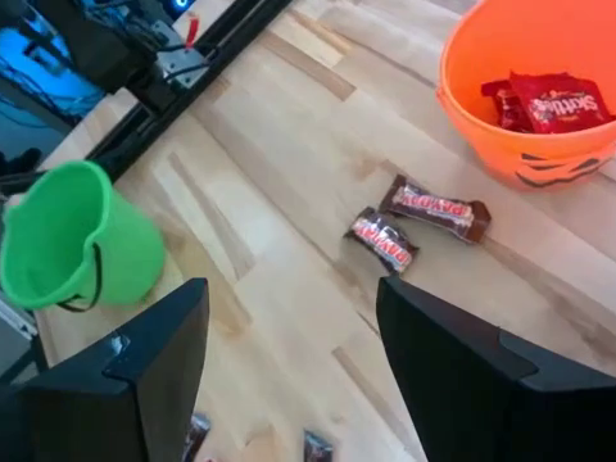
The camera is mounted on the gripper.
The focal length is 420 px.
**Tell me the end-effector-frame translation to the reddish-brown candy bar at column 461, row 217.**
Right by 160 millimeters, then down by 61 millimeters, then forward by 248 millimeters

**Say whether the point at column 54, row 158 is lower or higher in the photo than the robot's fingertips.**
Higher

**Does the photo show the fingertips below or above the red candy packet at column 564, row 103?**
Below

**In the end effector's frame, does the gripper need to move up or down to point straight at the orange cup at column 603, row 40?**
Up

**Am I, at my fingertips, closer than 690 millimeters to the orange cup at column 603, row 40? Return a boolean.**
True

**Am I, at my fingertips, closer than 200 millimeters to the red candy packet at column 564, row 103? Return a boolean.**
False

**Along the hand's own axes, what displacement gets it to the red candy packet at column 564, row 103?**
Right by 235 millimeters, then up by 34 millimeters, then forward by 259 millimeters

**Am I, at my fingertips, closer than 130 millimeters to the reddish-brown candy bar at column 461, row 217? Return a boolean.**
False

